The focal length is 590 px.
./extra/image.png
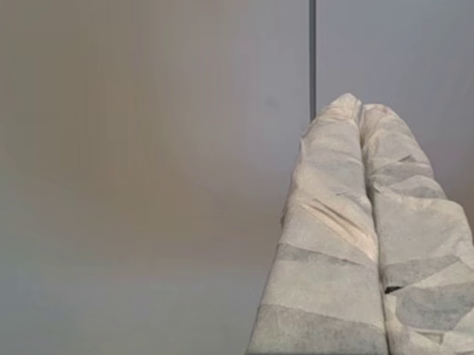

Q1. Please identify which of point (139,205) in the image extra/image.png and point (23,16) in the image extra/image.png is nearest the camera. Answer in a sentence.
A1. Of the two, point (139,205) in the image extra/image.png and point (23,16) in the image extra/image.png, the one nearest the camera is point (23,16) in the image extra/image.png.

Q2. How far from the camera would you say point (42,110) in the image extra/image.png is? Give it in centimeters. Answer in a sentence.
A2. The z-distance from the camera to point (42,110) in the image extra/image.png is 42.7 centimeters.

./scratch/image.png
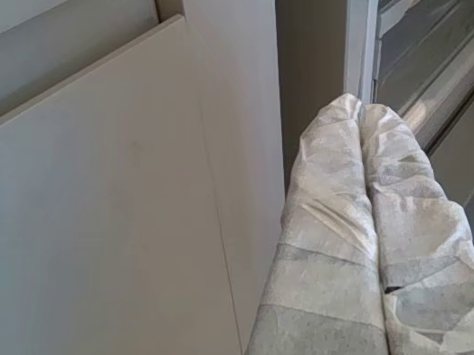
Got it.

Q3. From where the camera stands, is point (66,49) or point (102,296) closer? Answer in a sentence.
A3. Of point (102,296) and point (66,49), the one nearer the lens is point (66,49).

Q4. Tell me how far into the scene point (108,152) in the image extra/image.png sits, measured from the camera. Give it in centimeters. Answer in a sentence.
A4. The camera is separated from point (108,152) in the image extra/image.png by 44.5 centimeters.

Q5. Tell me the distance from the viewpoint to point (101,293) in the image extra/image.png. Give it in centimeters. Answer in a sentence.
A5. From the lens, point (101,293) in the image extra/image.png is about 58.2 centimeters away.

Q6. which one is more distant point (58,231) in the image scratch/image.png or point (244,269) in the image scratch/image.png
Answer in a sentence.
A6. Comparing point (244,269) in the image scratch/image.png and point (58,231) in the image scratch/image.png, the more distant object is point (244,269) in the image scratch/image.png.

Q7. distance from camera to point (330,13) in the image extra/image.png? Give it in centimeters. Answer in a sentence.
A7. The scene depth at point (330,13) in the image extra/image.png is 34.3 centimeters.

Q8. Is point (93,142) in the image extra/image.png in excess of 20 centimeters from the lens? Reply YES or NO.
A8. YES

